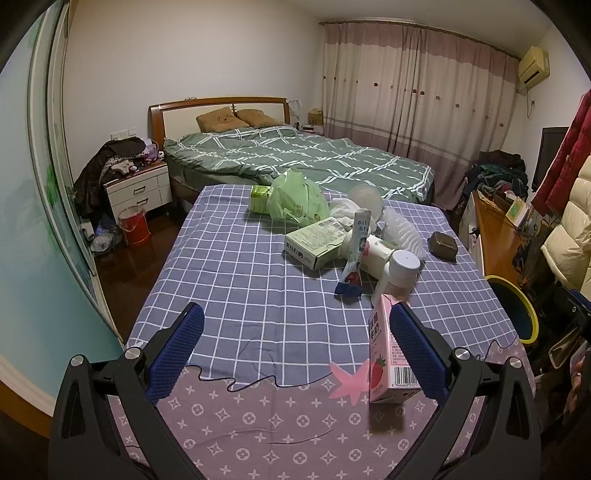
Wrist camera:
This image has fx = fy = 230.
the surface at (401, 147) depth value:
2.7 metres.
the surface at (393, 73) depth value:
2.2 metres.
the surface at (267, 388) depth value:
0.2 metres.
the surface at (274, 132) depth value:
2.3 metres.
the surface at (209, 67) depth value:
1.8 metres.
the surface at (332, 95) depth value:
2.9 metres.
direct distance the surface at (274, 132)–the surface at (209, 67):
1.1 metres.
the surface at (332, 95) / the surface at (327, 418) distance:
3.7 metres.
